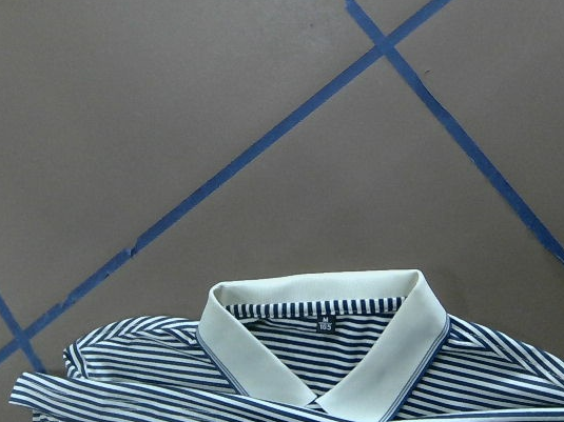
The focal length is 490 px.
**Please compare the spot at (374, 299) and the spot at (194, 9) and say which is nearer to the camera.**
That's the spot at (374, 299).

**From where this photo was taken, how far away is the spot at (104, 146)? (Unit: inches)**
Approximately 16.7 inches.

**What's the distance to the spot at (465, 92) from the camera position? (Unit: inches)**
14.4 inches.

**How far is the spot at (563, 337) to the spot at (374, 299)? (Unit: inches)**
~5.4 inches

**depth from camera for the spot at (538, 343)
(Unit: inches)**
Estimated at 13.7 inches.

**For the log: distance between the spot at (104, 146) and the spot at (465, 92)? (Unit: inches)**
11.8 inches

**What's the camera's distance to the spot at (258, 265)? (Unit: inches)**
Roughly 15.4 inches from the viewpoint.

